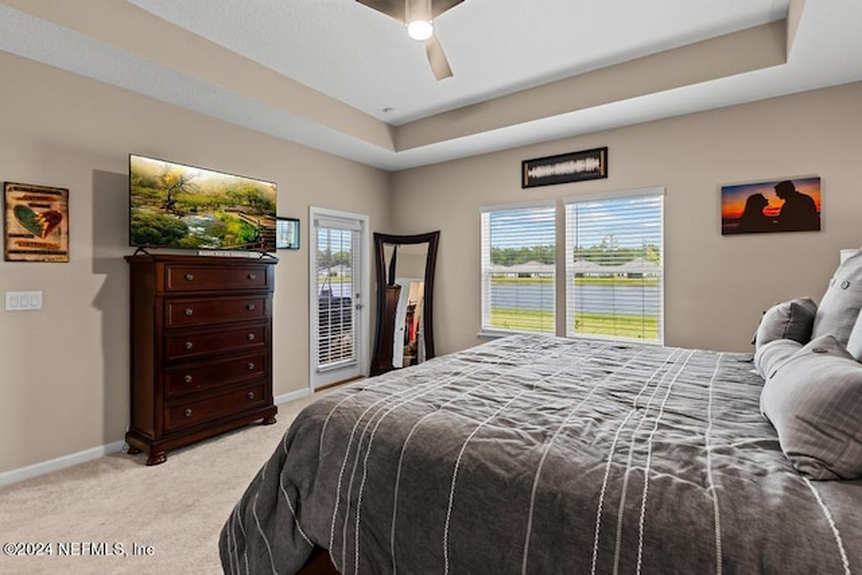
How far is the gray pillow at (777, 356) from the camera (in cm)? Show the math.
Endpoints: (757, 374), (795, 341)
Actual size ≈ 20.9 cm
Size in pixels = sqrt((795 - 757)^2 + (374 - 341)^2) = 50 px
Focal length ≈ 420 px
Depth = focal length * actual size / size in pixels = 420 * 20.9 / 50 = 175.6 cm
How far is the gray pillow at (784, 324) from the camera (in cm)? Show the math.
Endpoints: (755, 349), (816, 304)
Actual size ≈ 36.9 cm
Size in pixels = sqrt((816 - 755)^2 + (349 - 304)^2) = 76 px
Depth = focal length * actual size / size in pixels = 420 * 36.9 / 76 = 203.9 cm
